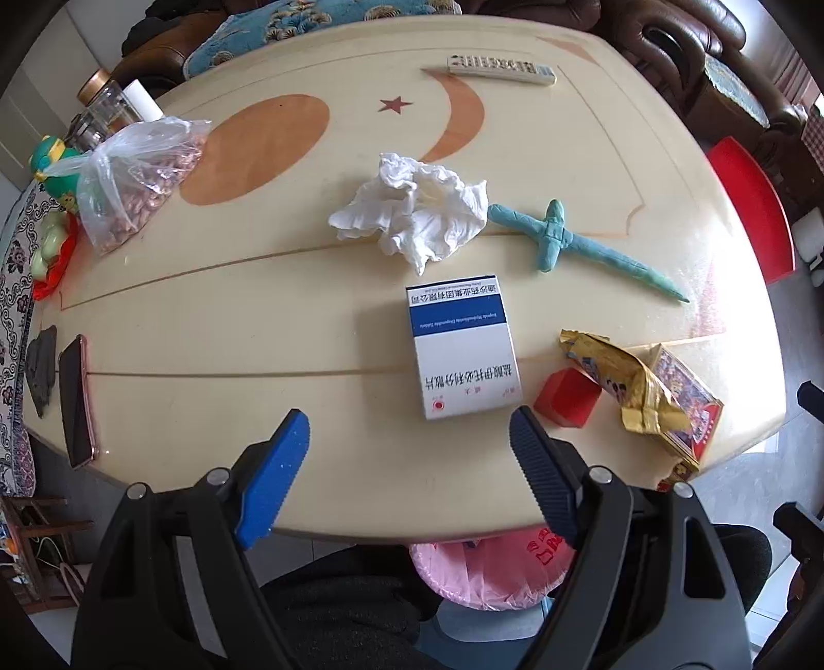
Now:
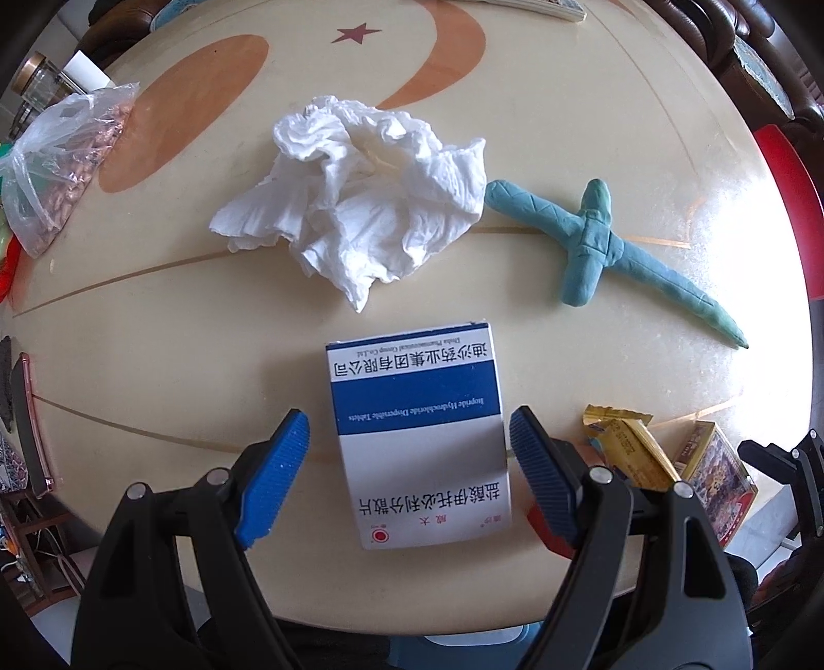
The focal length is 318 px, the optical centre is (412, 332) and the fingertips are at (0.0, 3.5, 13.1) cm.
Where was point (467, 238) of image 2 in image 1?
[478, 238]
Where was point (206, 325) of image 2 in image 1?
[309, 291]
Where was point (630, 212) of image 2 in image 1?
[581, 218]
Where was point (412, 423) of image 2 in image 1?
[457, 327]
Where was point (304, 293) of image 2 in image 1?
[380, 269]
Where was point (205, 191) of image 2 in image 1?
[302, 208]
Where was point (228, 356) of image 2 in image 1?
[327, 309]
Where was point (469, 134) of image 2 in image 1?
[477, 176]
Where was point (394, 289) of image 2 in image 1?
[438, 265]
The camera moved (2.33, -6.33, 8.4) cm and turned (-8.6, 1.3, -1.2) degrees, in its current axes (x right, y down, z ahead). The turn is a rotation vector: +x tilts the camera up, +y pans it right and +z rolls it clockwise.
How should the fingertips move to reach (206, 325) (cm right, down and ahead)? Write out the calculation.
Same point in image 1: (309, 291)
Lens distortion: too large to triangulate
Estimated depth ≈ 13.8 cm
Right of the camera ≈ -10.6 cm
Down from the camera ≈ -0.3 cm
Offset = (right, down, depth) - fingertips = (-10.6, -0.3, 13.8) - (0.0, 3.5, 13.1) = (-10.6, -3.8, 0.7) cm
Between the fingers? no
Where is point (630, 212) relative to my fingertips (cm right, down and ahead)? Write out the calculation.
Same point in image 1: (581, 218)
Lens distortion: large, but it has little effect on this depth
With the camera's turn undone = (581, 218) rotated by (8.6, -1.3, 1.2) degrees = (586, 166)
Parallax in y = 166 - 212 = -46 px
Pixels from centre = 166 - 332 = -166 px
Depth = (focal length · move down - pixels from centre · move ahead) / parallax = (318 · (-6.33) - (-166) · 8.4) / (-46) = (-2012.94 - (-1394.4)) / (-46) = -618.54 / (-46) = 13.4 cm
Right of the camera ≈ 11.9 cm
Down from the camera ≈ -6.6 cm
Offset = (right, down, depth) - fingertips = (11.9, -6.6, 13.4) - (0.0, 3.5, 13.1) = (11.9, -10.1, 0.3) cm
Between the fingers? no
